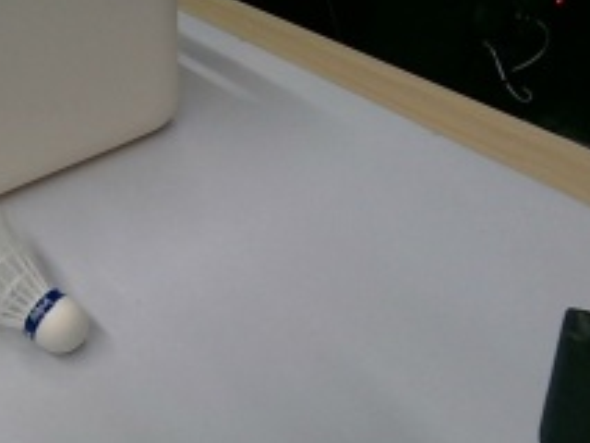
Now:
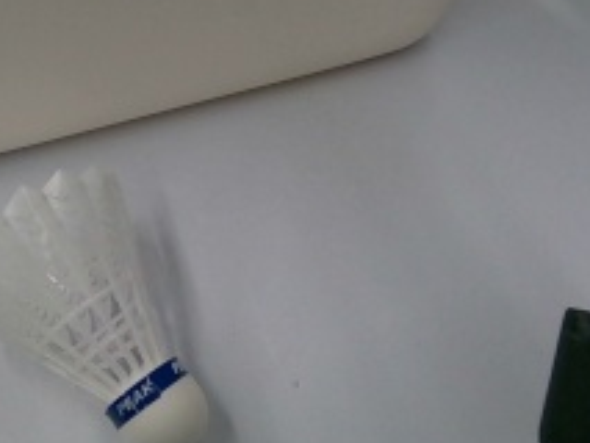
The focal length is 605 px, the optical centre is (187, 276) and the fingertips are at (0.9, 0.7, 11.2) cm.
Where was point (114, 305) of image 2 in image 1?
[7, 268]
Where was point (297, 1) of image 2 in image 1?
[81, 97]
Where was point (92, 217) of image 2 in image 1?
out of view
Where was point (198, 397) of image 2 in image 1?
[76, 309]
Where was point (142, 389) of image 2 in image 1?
[40, 306]
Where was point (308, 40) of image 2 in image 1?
[96, 122]
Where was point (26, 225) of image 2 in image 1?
out of view
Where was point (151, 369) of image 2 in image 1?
[42, 297]
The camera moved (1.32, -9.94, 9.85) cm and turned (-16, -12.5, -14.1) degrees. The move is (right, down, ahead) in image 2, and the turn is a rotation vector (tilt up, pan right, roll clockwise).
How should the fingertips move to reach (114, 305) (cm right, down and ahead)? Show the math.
In image 1: (7, 268)
Lens distortion: small
Corrected for the turn = (7, 268) rotated by (16, 12.5, 14.1) degrees = (166, 70)
Shift in y = 70 − 305 = -235 px
Pixels from centre = 70 − 276 = -206 px
Depth = (focal length × move down − pixels from centre × move ahead) ÷ shift = (605 × (-9.94) − (-206) × 9.85) ÷ (-235) = (-6013.7 − (-2029.1)) ÷ (-235) = -3984.6 ÷ (-235) = 17.0 cm
Right of the camera = (x − centre x) × depth ÷ focal length = (114 − 187) × 17.0 ÷ 605 = -2.1 cm
Down from the camera = (y − centre y) × depth ÷ focal length = (305 − 276) × 17.0 ÷ 605 = 0.8 cm
From the fingertips = (right, down, depth) − fingertips = (-2.1, 0.8, 17.0) − (0.9, 0.7, 11.2) = (-3.0, 0.1, 5.8) cm
Between the fingers? no
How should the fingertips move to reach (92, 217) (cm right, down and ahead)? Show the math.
In image 1: out of view, so can't triangulate
Depth ≈ 16.7 cm
Right of the camera = (x − centre x) × depth ÷ focal length = (92 − 187) × 16.7 ÷ 605 = -2.6 cm
Down from the camera = (y − centre y) × depth ÷ focal length = (217 − 276) × 16.7 ÷ 605 = -1.6 cm
From the fingertips = (right, down, depth) − fingertips = (-2.6, -1.6, 16.7) − (0.9, 0.7, 11.2) = (-3.5, -2.3, 5.5) cm
Between the fingers? no
